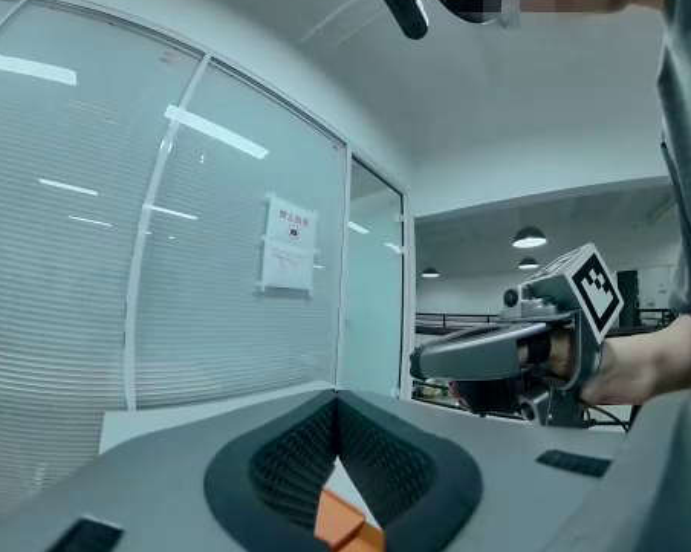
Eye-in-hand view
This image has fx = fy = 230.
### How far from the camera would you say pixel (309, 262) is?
About 127.4 cm.

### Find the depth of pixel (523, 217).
About 411.3 cm.

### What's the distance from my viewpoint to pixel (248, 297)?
About 100.4 cm.

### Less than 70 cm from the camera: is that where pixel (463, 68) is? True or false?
False.

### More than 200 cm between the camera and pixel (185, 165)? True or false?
False.

